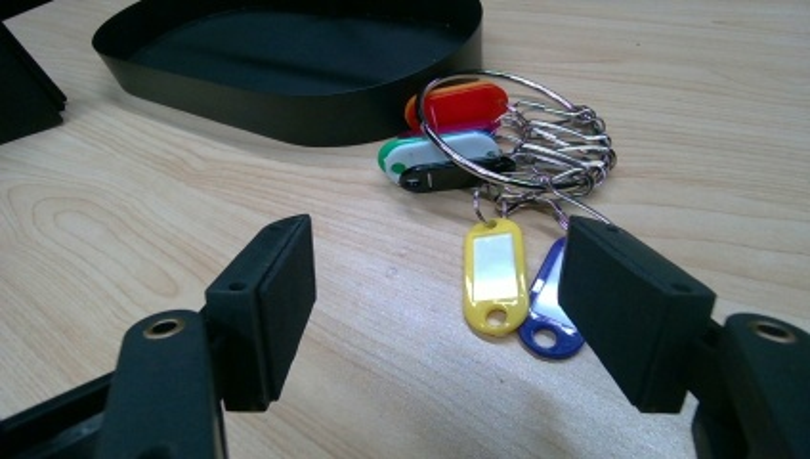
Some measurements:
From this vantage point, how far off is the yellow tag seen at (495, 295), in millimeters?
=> 137
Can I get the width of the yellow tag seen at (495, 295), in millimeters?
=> 20
